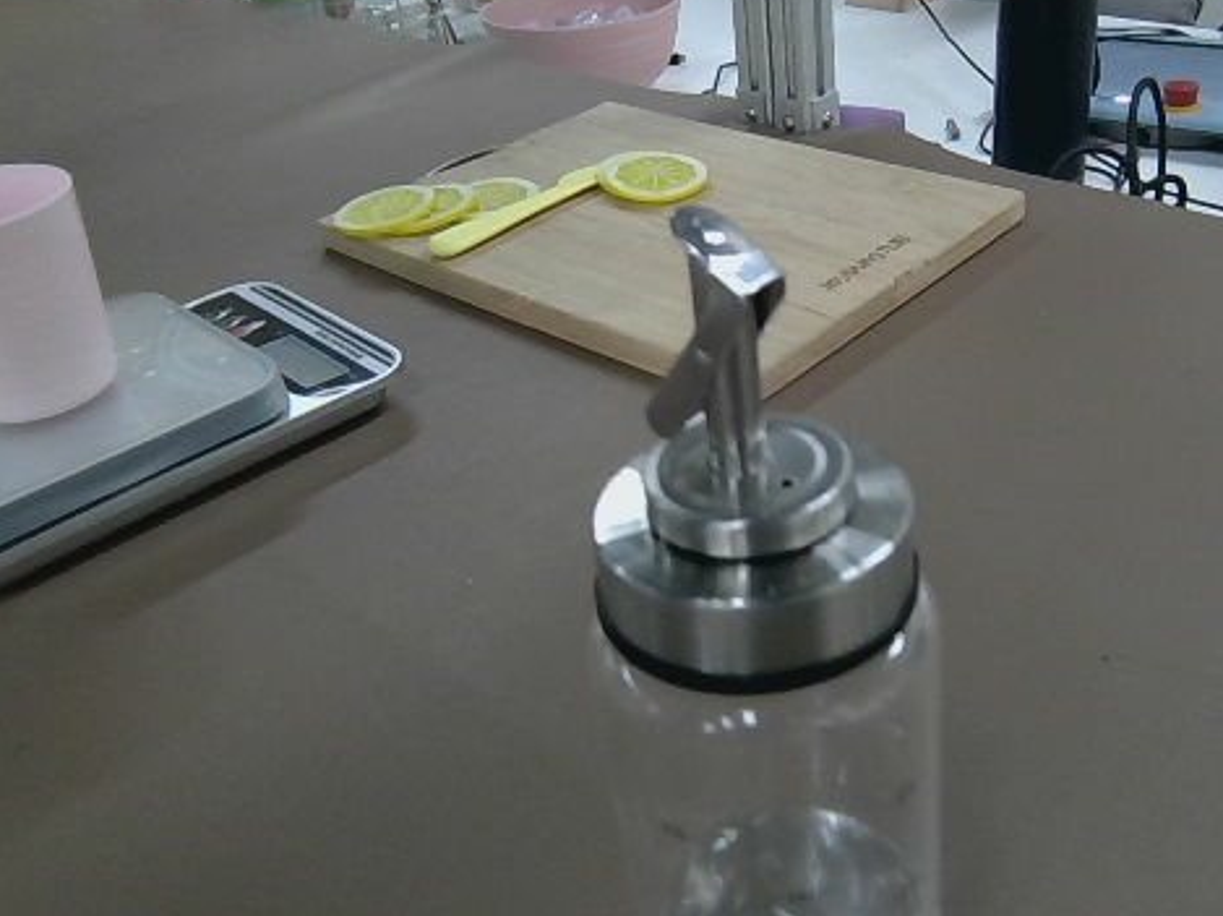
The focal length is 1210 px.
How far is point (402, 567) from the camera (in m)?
0.447
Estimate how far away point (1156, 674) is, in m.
0.377
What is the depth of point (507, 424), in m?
0.527
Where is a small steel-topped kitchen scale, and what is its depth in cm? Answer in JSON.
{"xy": [238, 371], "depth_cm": 50.3}
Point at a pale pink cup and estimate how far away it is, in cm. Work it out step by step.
Position in the image: (35, 356)
Edge pixels: (33, 165), (33, 418)
Size in the image = 418 - 165 = 253 px
Physical size ≈ 10.1 cm
Distance from the camera = focal length · physical size / size in the image = 1210 · 10.1 / 253 = 48.3 cm
